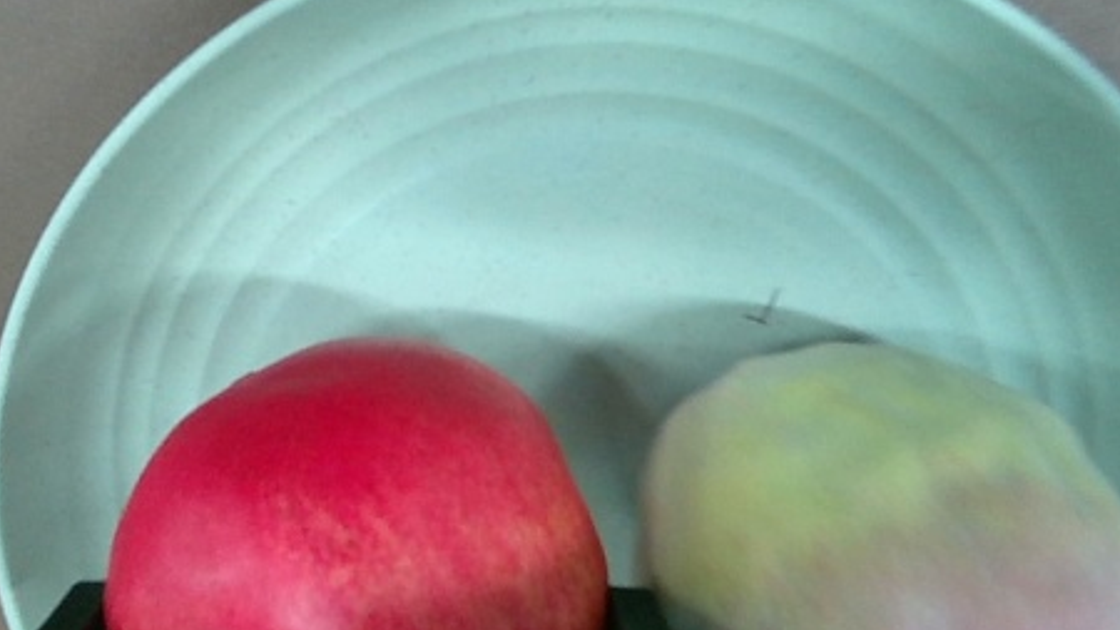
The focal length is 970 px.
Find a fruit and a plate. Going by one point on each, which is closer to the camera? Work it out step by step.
Fruit: pixel (359, 564), depth ~ 11.9 cm
Plate: pixel (613, 148), depth ~ 17.1 cm
Compare the depths: 11.9 < 17.1
Closer: fruit
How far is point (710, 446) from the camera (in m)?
0.157
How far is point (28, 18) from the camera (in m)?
0.176
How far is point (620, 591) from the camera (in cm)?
14.5
